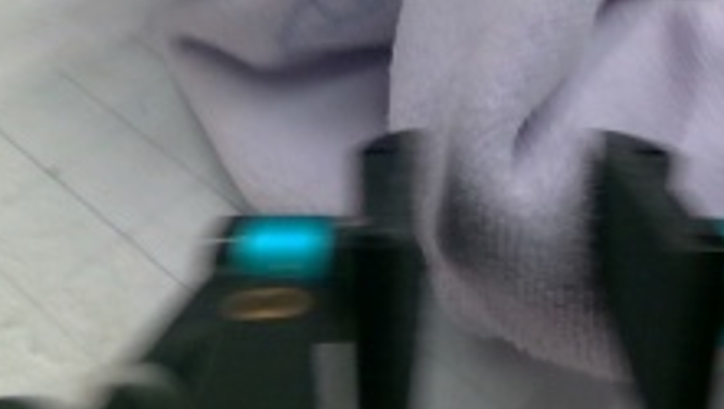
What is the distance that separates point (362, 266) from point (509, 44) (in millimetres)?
48

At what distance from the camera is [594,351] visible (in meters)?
0.099

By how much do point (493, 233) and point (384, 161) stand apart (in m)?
0.018

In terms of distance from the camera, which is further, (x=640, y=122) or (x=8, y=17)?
(x=8, y=17)

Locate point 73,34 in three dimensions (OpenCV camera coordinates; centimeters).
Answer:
(-7.1, -4.3, 18.2)

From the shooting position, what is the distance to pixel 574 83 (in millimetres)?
113

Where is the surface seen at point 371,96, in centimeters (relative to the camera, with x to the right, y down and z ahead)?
(0.3, -2.5, 16.5)

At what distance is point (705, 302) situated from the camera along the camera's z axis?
0.229 feet

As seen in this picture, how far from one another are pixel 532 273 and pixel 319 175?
64 mm

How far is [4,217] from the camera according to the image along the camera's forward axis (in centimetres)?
14.6

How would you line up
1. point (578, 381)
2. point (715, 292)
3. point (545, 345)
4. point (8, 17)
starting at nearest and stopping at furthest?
point (715, 292), point (545, 345), point (578, 381), point (8, 17)

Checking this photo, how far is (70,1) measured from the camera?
0.190 metres

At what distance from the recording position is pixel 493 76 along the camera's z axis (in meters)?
0.102

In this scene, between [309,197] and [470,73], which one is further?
[309,197]

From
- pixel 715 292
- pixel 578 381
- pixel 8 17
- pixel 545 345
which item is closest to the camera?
pixel 715 292

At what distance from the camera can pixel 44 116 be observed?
0.536 feet

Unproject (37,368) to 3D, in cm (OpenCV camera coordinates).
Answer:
(-5.4, 2.7, 12.7)

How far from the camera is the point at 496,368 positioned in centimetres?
13.1

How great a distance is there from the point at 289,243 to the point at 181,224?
7.4cm

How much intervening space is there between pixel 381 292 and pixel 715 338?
0.114 feet

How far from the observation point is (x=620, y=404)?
12.5 centimetres

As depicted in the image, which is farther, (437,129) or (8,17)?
(8,17)
